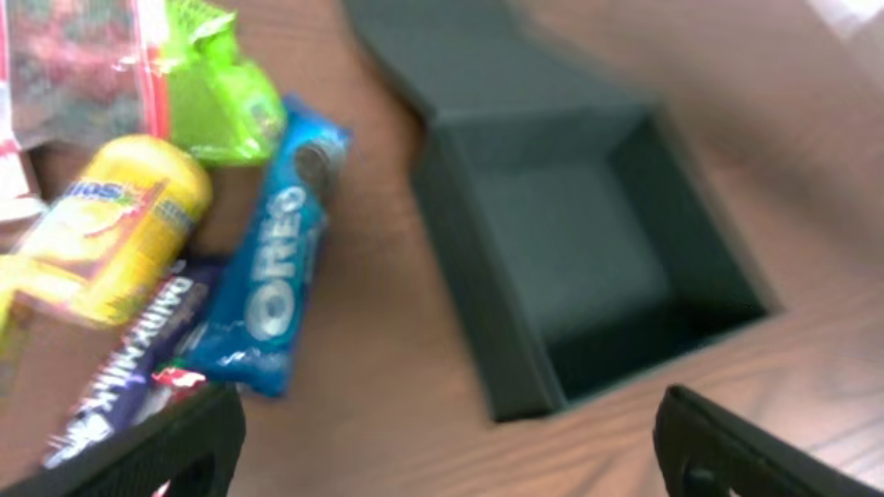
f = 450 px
| purple chocolate bar (x, y) | [122, 370] |
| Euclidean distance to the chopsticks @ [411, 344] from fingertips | Not visible |
| container position in the image | [470, 283] |
